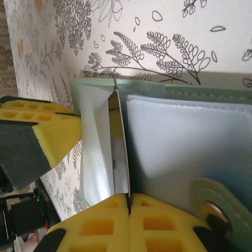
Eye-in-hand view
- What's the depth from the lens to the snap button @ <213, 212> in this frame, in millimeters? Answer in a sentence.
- Looking through the camera, the snap button @ <213, 212> is about 68 millimeters away.
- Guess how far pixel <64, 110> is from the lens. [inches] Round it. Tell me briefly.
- Pixel <64, 110> lies at roughly 6 inches from the camera.
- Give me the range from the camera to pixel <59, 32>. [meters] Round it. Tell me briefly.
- In camera coordinates, pixel <59, 32> has a depth of 0.19 meters.
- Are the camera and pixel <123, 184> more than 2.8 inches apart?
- Yes.
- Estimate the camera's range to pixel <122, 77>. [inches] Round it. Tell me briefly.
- The distance from the camera to pixel <122, 77> is 4 inches.
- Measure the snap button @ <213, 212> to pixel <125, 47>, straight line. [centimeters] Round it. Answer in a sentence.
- distance from the snap button @ <213, 212> to pixel <125, 47> is roughly 8 centimeters
